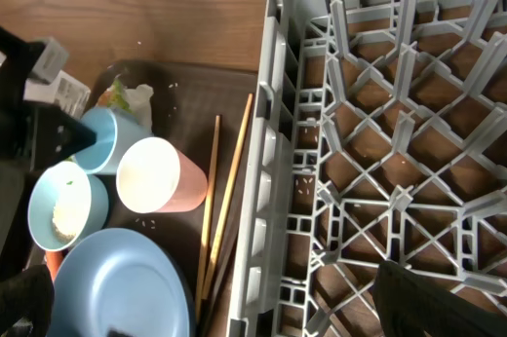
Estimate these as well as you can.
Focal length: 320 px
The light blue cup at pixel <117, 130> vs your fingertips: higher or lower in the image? higher
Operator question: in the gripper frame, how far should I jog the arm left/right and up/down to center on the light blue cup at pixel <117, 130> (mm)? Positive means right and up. [-105, -28]
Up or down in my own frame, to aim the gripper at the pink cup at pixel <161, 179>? down
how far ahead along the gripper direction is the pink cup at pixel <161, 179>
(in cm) 20.9
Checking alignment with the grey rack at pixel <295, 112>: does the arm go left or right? right
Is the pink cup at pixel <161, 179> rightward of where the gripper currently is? nope
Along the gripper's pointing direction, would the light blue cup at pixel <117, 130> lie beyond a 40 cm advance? nope
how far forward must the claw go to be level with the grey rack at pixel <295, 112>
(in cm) 25.9
